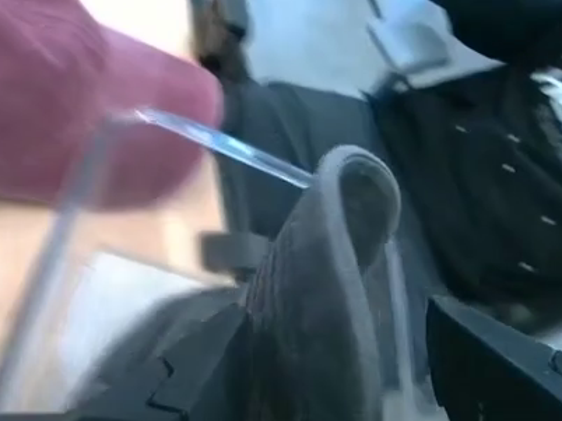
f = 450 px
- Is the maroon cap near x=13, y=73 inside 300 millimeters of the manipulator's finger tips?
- yep
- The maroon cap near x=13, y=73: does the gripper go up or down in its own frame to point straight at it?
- up
